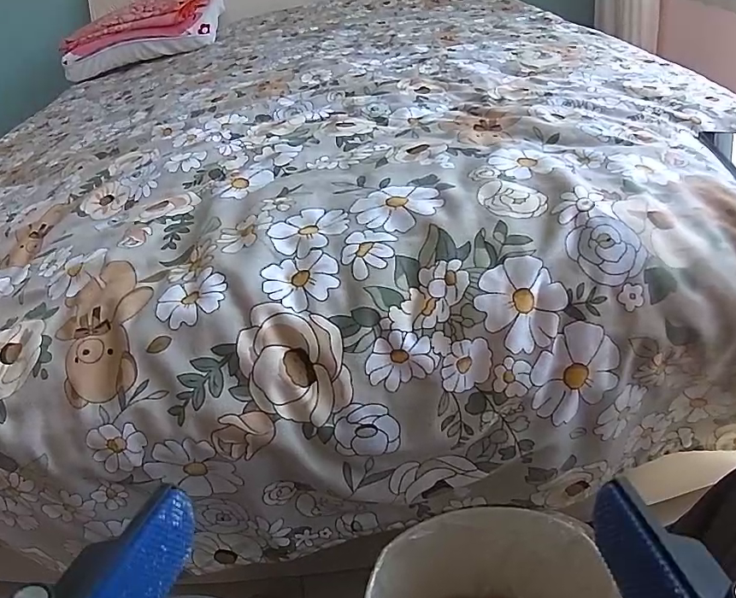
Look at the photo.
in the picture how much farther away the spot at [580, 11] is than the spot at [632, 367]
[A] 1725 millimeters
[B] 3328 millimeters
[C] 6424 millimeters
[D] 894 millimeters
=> [A] 1725 millimeters
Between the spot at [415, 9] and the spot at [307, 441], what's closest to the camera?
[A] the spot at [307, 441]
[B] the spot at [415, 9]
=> [A] the spot at [307, 441]
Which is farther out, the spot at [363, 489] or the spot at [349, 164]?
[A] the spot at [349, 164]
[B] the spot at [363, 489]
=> [A] the spot at [349, 164]
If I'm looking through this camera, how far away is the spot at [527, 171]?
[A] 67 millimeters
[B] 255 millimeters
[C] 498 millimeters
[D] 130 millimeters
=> [C] 498 millimeters
